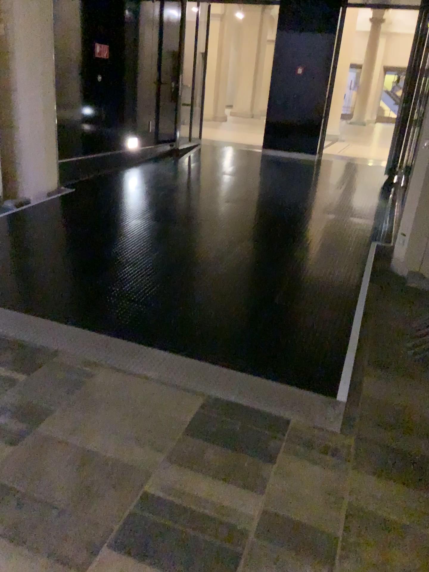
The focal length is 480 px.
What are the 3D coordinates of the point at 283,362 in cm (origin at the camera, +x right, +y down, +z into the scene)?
(41, 49, 281)

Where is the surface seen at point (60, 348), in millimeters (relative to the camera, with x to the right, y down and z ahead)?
(-900, 404, 2789)

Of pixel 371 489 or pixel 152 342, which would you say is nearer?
pixel 371 489

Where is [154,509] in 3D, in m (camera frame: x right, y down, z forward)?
(-0.22, 0.86, 1.79)

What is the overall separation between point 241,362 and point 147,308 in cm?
85

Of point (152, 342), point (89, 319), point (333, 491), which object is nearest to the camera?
point (333, 491)

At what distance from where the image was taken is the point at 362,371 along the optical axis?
9.36 ft

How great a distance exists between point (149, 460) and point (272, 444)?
1.85 feet

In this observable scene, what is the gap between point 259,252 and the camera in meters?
4.28

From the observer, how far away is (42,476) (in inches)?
74.8

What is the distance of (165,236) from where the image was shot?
4.44 metres

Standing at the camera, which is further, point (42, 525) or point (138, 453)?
point (138, 453)

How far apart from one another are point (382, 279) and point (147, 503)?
3226 mm

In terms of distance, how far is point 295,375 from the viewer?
106 inches

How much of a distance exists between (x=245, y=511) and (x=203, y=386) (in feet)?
2.69

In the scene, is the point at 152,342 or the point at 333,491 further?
the point at 152,342

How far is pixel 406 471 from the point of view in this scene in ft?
6.86

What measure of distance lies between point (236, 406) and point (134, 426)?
20.9 inches

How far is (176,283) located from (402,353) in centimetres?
166

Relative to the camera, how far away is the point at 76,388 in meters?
2.45

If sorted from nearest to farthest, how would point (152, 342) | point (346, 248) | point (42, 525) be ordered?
point (42, 525)
point (152, 342)
point (346, 248)

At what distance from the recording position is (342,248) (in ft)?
15.3

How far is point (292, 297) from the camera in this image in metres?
3.60
